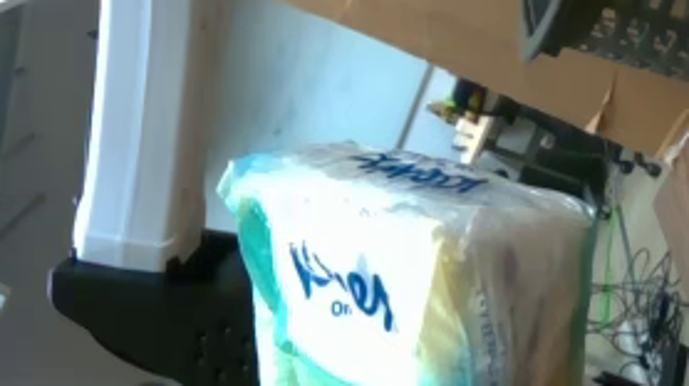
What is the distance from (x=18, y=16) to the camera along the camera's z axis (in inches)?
177.21

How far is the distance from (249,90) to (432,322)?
4.136m

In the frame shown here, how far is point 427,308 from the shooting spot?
0.328ft

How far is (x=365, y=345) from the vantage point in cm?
11.3

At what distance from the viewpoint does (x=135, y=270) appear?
1.505 ft

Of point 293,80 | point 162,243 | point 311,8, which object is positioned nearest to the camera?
point 162,243

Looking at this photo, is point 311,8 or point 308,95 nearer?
point 311,8

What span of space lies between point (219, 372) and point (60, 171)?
14.993 feet

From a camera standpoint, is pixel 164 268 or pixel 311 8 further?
pixel 311 8

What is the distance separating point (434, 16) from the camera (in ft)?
3.071

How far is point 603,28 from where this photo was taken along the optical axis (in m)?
0.557

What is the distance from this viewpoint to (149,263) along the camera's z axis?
0.457 metres

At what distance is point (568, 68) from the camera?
938mm

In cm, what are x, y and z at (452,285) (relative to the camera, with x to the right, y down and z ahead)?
(1.3, 1.1, 9.7)

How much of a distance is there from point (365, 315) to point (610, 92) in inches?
35.71

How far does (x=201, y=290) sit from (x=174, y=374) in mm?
51

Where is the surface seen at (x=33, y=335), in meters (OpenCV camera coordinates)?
(-1.737, 0.808, 5.069)

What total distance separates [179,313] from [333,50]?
145.13 inches

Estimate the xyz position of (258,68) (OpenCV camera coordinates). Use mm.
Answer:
(-406, -625, 4127)

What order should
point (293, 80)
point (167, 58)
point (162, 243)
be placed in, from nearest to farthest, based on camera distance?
point (167, 58) < point (162, 243) < point (293, 80)

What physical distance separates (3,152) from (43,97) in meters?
0.420

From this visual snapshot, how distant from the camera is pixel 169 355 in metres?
0.461
